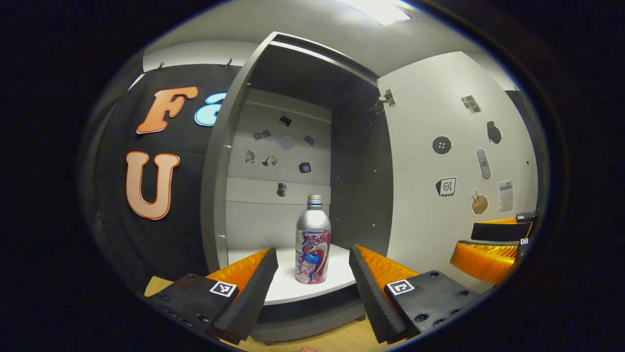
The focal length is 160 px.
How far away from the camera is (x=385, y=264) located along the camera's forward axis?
10.0 cm

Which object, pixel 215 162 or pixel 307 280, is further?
pixel 307 280

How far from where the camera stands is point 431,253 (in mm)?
204

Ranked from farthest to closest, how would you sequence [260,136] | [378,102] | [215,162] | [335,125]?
[335,125], [260,136], [378,102], [215,162]

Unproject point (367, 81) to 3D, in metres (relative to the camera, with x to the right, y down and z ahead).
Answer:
(0.167, -0.329, 0.360)

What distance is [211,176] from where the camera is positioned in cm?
14.6

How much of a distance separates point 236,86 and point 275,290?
15.07 inches

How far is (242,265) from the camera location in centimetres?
10.4

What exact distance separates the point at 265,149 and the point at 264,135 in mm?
57

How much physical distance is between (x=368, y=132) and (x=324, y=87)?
0.751ft

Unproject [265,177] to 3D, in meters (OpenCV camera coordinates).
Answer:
(-0.145, -0.003, 0.474)

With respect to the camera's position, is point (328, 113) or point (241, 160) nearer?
point (241, 160)

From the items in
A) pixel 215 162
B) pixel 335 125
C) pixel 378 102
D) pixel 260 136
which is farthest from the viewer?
pixel 335 125

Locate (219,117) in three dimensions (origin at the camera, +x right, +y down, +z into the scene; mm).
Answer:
(-112, -84, 153)

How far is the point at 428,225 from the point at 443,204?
0.055 m

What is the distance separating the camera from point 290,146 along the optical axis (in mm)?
531

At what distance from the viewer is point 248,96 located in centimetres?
46.9

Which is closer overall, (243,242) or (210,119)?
(243,242)

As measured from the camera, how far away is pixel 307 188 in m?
0.529

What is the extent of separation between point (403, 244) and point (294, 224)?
0.337 meters

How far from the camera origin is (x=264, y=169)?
0.478 m

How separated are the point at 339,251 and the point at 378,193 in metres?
0.235

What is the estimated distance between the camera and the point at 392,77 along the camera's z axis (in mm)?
326
